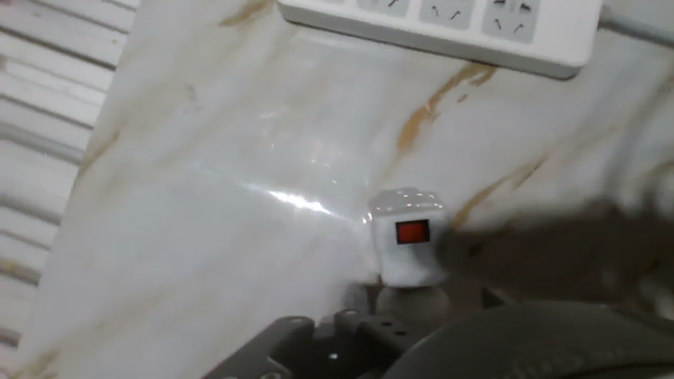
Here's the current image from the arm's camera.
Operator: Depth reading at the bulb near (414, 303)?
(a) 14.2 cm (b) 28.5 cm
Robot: b
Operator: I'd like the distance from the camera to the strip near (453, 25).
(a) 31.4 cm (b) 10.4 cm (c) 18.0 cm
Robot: a
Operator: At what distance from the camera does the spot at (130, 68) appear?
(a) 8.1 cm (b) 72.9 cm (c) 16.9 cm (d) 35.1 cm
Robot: d
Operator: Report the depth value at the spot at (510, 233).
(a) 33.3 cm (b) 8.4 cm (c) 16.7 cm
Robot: a
